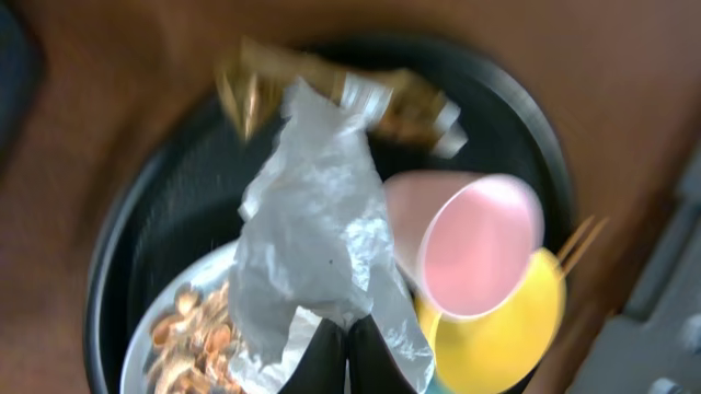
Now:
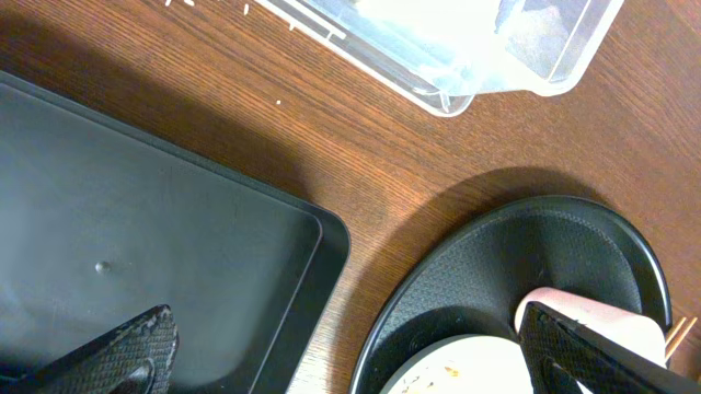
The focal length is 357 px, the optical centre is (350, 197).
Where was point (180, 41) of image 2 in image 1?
out of view
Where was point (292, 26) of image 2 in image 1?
out of view
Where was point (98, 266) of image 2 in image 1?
out of view
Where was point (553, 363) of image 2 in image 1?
on the gripper
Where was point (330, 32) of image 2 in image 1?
out of view
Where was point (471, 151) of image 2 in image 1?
out of view
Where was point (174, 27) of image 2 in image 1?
out of view
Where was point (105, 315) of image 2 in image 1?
out of view
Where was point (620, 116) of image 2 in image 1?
out of view
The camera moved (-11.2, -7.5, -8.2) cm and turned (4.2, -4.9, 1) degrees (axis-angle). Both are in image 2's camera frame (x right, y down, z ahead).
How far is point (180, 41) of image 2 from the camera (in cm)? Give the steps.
Match in image 1: out of view, so can't triangulate
Depth ~ 22.5 cm
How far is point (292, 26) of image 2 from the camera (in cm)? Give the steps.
Match in image 1: out of view, so can't triangulate
Depth ~ 24.4 cm
